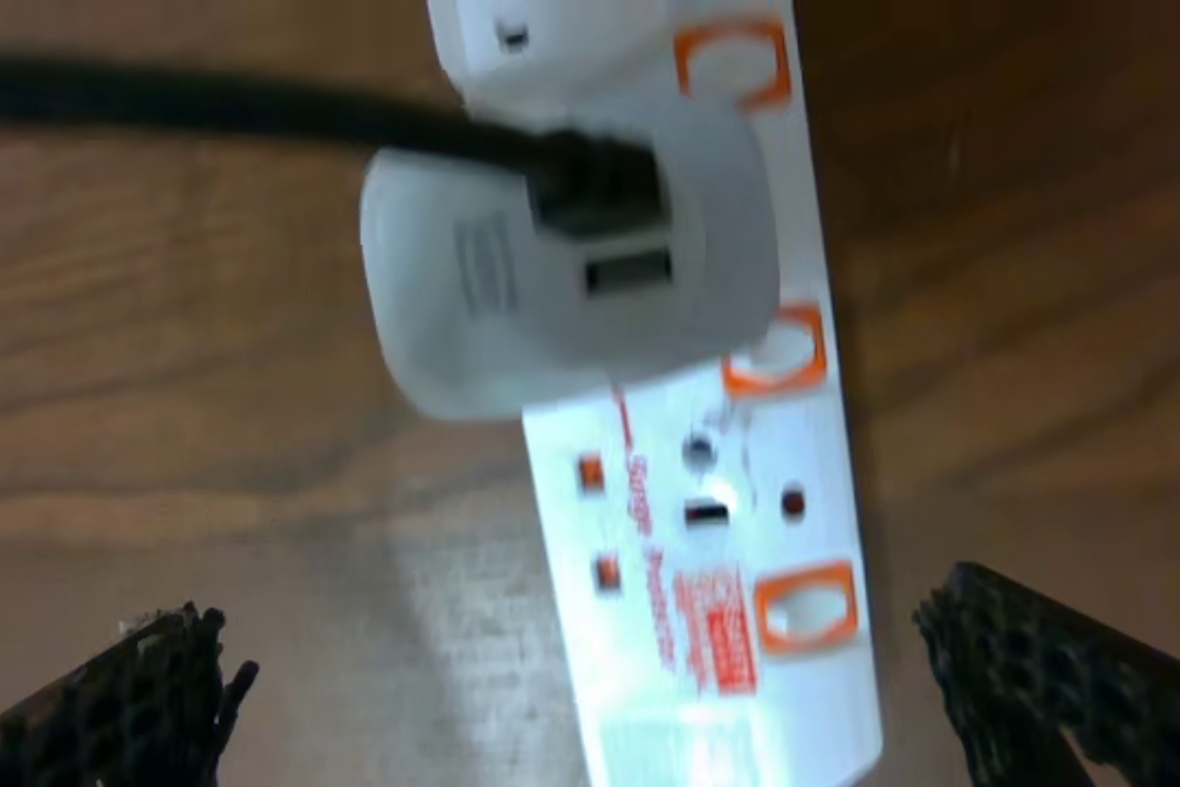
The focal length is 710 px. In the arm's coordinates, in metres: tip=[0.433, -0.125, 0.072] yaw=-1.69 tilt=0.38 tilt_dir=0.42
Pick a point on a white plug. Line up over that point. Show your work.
White plug: pixel (529, 318)
Spot straight below the gripper: (603, 528)
Gap right in the picture ≈ -0.007 m
Gap up in the picture ≈ 0.043 m
Picture right, in the arm's axes = (cos(yaw), sin(yaw)) = (cos(-1.69), sin(-1.69)) = (-0.119, -0.993)
Picture up, in the arm's axes = (-sin(yaw), cos(yaw)) = (0.993, -0.119)
Move = gap right * picture right + gap up * picture up = -0.007 * (-0.119, -0.993) + 0.043 * (0.993, -0.119) = (0.044, 0.002) m
Goal = tip + move = (0.433, -0.125) + (0.044, 0.002) = (0.477, -0.123) m
Length of the move = sqrt(0.044^2 + 0.002^2) = 0.044 m
Lined up to begin with (within 0.02 m)? 0.044 >= 0.02, so no
